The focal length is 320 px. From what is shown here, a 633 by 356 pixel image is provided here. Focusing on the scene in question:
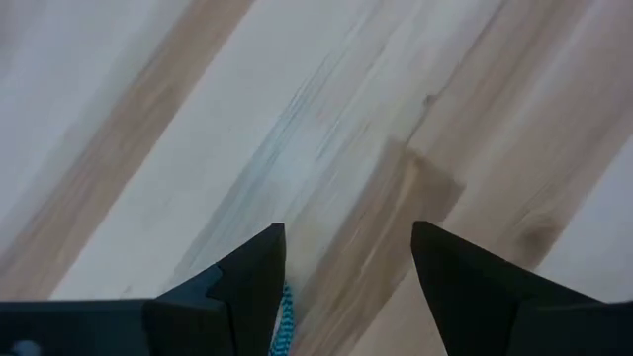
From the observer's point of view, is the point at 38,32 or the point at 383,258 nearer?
the point at 383,258

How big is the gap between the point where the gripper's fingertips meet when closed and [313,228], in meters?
0.044

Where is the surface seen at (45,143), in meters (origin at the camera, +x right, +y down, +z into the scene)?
(-0.142, -0.019, 0.164)

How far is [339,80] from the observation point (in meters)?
0.154

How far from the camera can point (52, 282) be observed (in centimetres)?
15.9

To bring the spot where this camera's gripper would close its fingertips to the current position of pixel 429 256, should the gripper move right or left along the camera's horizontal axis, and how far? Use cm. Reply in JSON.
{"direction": "right", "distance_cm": 2.2}

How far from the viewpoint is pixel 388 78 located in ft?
0.501

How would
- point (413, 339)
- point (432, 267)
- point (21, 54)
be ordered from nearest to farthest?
1. point (432, 267)
2. point (413, 339)
3. point (21, 54)

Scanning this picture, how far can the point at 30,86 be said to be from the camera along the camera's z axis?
0.167 meters

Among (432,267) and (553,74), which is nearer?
(432,267)

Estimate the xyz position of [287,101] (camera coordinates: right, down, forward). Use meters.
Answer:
(-0.016, -0.039, 0.156)

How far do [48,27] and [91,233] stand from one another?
0.112 m

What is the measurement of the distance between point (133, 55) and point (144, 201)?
75 mm

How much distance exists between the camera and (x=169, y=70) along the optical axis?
0.530ft

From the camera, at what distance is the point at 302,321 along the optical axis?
148 millimetres

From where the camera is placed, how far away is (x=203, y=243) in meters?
0.154

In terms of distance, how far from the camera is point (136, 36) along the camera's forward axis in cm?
16.4

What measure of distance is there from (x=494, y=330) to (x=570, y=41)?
14.9 centimetres

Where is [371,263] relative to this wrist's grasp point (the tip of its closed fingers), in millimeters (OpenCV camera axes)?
(14, 19, 38)

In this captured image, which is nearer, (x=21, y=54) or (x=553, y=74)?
(x=553, y=74)

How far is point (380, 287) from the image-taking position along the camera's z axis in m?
0.147

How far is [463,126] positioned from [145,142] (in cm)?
15.5

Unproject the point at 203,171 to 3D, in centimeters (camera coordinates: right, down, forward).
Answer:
(-5.7, -0.5, 15.7)

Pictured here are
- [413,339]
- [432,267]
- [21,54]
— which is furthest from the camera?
[21,54]

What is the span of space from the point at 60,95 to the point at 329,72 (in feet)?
0.462

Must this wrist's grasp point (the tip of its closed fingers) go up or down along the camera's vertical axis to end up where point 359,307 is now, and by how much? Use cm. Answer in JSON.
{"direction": "down", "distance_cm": 3.9}

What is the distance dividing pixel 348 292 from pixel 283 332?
35 millimetres
